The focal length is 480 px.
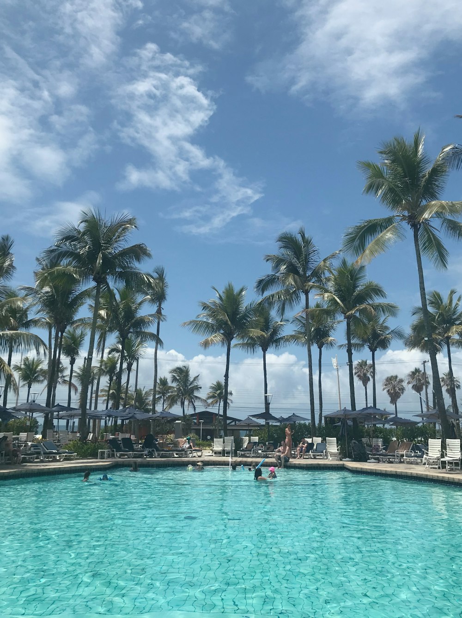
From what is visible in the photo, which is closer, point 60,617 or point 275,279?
point 60,617

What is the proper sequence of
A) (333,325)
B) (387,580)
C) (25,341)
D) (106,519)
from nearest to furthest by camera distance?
(387,580)
(106,519)
(25,341)
(333,325)

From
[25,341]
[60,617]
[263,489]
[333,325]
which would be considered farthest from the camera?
[333,325]

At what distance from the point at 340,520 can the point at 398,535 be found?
1.66 meters

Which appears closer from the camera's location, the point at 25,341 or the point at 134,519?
the point at 134,519

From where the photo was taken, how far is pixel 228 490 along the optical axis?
14.5 m

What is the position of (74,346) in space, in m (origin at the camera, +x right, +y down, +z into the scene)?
(-12.32, 2.93, 38.12)

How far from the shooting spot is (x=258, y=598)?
6027mm

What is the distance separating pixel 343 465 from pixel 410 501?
23.0 ft

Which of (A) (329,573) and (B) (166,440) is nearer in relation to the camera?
(A) (329,573)

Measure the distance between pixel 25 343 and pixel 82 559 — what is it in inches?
606

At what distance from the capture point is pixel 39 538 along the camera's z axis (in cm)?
862

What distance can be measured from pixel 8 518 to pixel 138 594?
5.35 metres

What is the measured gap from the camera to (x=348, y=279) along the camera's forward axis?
25.4 metres

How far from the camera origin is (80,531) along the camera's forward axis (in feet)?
30.2

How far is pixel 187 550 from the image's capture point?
799cm

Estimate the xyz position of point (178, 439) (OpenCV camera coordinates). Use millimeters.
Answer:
(-3075, 7613, 28125)

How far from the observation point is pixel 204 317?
30.7 meters

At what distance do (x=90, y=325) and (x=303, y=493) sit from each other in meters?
21.3

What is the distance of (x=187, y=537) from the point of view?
8.84 m

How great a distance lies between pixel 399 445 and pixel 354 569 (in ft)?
50.9

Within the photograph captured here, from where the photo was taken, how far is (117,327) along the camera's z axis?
98.6ft

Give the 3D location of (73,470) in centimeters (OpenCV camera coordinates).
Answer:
(-540, 552, 1655)
